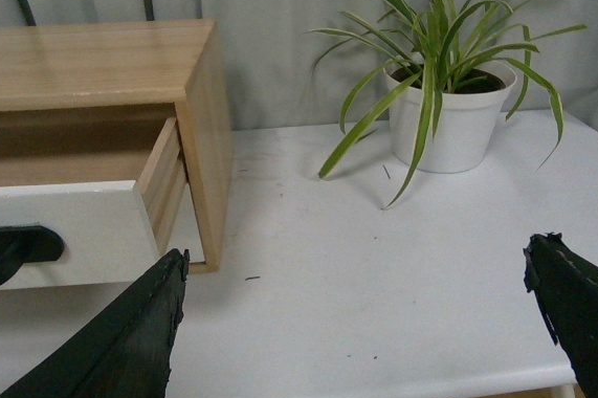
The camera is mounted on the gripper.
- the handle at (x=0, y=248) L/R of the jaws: Left
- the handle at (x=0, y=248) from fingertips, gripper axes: Left: 19.7 cm, down: 10.8 cm, forward: 11.7 cm
